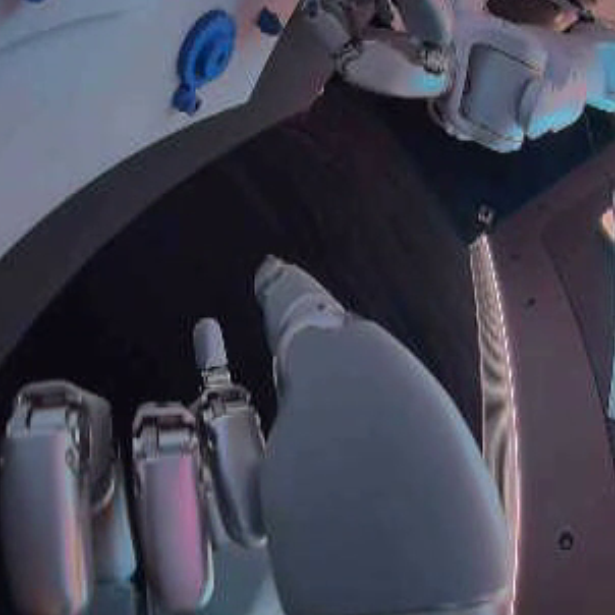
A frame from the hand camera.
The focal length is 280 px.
Depth to the point at (113,133), please. Report lengths in centimeters. Just the number.
=> 17.1
Quick check: how far is the point at (212,96) from the point at (102,133)? Report lengths in centimeters. Just the number.
=> 14.3
How distant is the point at (58,247) from the point at (119,206)? Report lengths in centimeters. Just the number.
=> 8.1
Depth to the point at (212,96), please. Report lengths in centimeters. Just the number.
=> 27.0
Can you tell me which is farther away, the point at (58,247) or the point at (147,178)?
=> point at (147,178)
The point at (102,133) vs the point at (153,137): is the first one nearer the camera? Reply YES or NO.
=> YES.
Please tell me the depth of the point at (119,206) as seen from the camera. Report lengths in centimeters. Just the number.
=> 24.8
